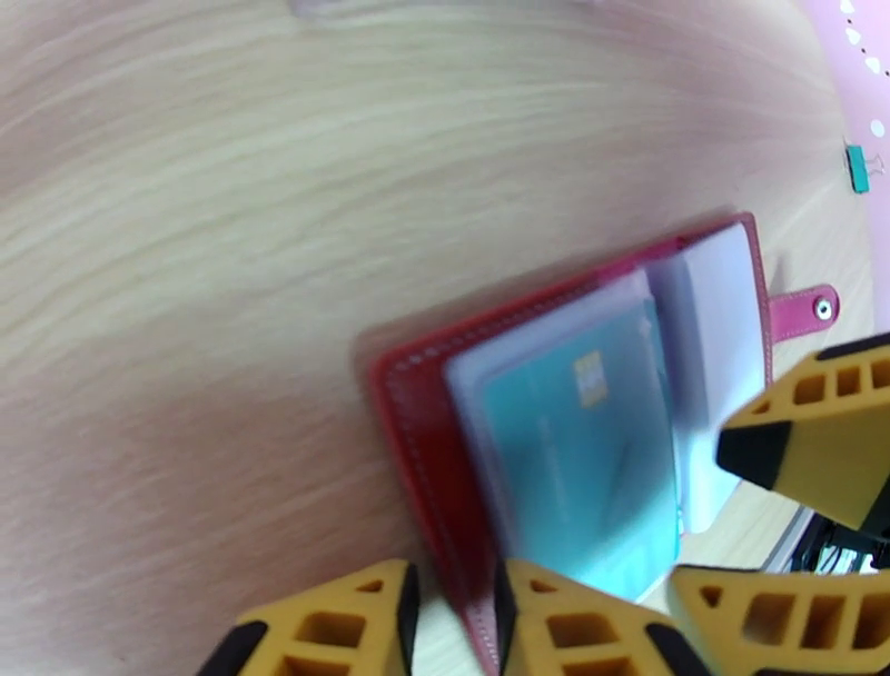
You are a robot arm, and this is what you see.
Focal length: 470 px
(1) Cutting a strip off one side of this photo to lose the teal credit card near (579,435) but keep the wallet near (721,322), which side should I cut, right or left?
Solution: left
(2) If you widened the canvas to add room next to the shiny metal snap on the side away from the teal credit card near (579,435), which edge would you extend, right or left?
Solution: right
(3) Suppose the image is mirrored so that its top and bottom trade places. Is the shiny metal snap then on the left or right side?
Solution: right
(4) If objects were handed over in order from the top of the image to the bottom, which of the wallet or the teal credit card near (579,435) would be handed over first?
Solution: the wallet
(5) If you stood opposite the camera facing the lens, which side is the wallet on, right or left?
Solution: left
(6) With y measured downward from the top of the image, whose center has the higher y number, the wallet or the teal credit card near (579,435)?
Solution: the teal credit card
